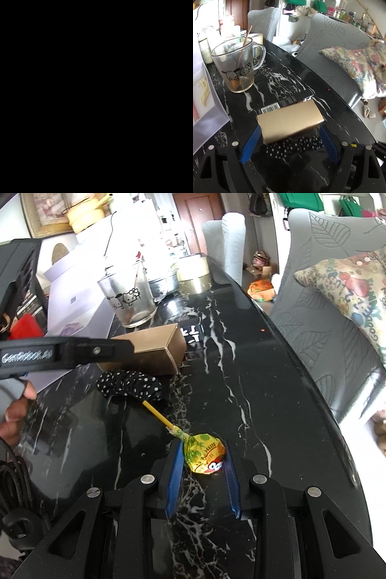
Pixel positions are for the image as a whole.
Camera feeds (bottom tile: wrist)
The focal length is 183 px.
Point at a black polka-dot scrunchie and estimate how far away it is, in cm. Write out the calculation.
Location: (130, 385)
Endpoints: (128, 397), (131, 371)
Size in the image = √((131 − 128)² + (397 − 371)²) = 26 px
Real size ≈ 2.6 cm
Distance = focal length × real size ÷ size in the image = 183 × 2.6 ÷ 26 = 18.3 cm
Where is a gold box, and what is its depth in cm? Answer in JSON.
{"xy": [160, 345], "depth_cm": 16.5}
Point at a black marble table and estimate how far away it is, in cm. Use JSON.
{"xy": [266, 377], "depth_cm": 16.4}
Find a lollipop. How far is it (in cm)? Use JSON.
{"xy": [204, 454], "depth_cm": 10.6}
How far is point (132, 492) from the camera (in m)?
0.066
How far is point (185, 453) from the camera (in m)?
0.113
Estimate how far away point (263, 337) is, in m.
0.202
